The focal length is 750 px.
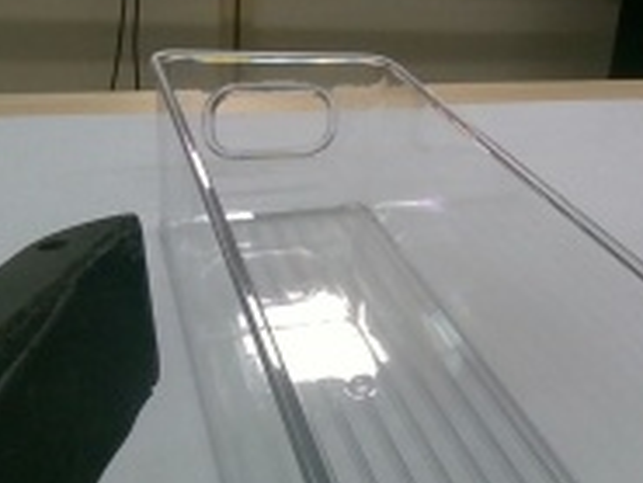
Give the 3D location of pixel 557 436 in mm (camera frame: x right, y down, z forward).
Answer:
(72, 59, 224)

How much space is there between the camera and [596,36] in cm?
187.6

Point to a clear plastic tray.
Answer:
[460,352]

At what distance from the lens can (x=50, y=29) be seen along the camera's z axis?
1.427 metres

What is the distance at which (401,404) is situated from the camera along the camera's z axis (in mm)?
236

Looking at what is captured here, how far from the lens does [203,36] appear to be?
5.011 ft

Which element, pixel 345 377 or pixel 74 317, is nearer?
pixel 74 317

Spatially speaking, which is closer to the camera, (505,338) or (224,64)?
(505,338)

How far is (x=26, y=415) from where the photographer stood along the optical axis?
7.1 centimetres

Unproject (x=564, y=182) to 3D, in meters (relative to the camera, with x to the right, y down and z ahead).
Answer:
(0.133, -0.032, 0.396)

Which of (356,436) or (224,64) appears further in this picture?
(224,64)

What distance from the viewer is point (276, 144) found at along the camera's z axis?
0.327m

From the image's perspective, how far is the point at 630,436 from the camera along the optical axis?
0.190 meters

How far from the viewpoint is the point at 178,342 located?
26.2 cm

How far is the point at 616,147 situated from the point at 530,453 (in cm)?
28.5

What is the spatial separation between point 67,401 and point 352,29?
1.642 metres

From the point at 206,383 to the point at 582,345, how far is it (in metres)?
0.112

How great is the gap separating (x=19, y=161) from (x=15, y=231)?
7.0cm
